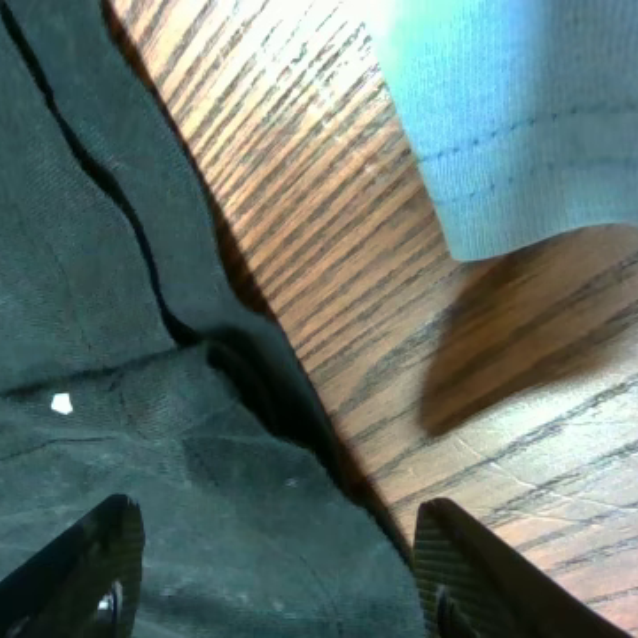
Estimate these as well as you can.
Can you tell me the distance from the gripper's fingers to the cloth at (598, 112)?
0.075 m.
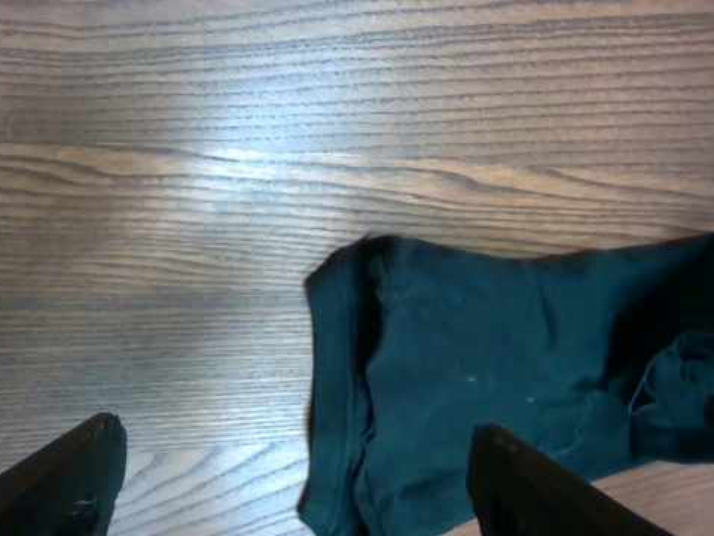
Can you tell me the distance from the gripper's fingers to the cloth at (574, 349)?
0.270 m.
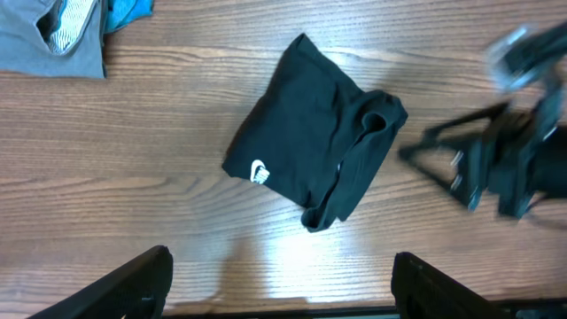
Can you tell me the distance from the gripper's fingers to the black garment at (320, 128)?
0.285 m.
